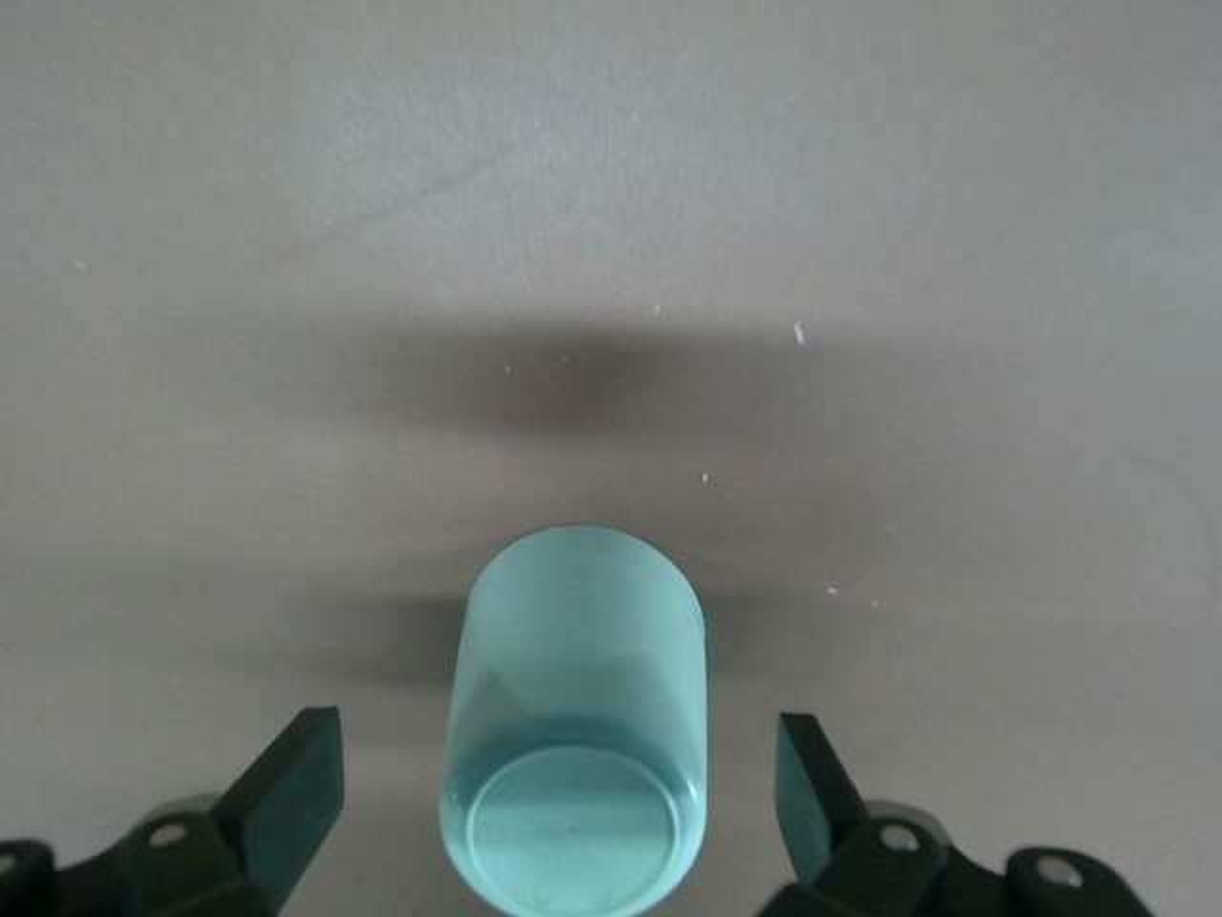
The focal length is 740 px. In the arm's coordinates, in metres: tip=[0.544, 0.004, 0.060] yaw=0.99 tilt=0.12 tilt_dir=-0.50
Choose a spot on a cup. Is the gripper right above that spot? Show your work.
Cup: pixel (579, 717)
Spot straight below the gripper: (567, 730)
Gap right in the picture ≈ 0.003 m
Gap up in the picture ≈ 0.015 m
Picture right, in the arm's axes = (cos(yaw), sin(yaw)) = (cos(0.99), sin(0.99)) = (0.549, 0.836)
Picture up, in the arm's axes = (-sin(yaw), cos(yaw)) = (-0.836, 0.549)
Move = gap right × picture right + gap up × picture up = 0.003 × (0.549, 0.836) + 0.015 × (-0.836, 0.549) = (-0.011, 0.011) m
Target = tip + move = (0.544, 0.004) + (-0.011, 0.011) = (0.533, 0.015) m
Length of the move = √((-0.011)² + 0.011²) = 0.016 m
Lined up (within 0.02 m)? 0.016 < 0.02, so yes
